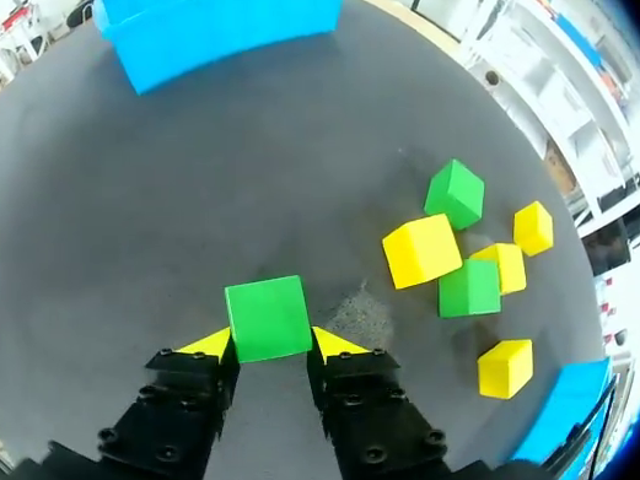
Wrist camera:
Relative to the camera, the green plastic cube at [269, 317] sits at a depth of 0.10m.
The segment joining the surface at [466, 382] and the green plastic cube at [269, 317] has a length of 0.14m.
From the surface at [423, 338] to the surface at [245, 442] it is 0.11m.
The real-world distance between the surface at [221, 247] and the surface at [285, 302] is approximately 0.05m.
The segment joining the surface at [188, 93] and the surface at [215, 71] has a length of 0.03m.
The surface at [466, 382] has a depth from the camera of 0.13m.
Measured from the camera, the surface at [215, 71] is 0.16m away.
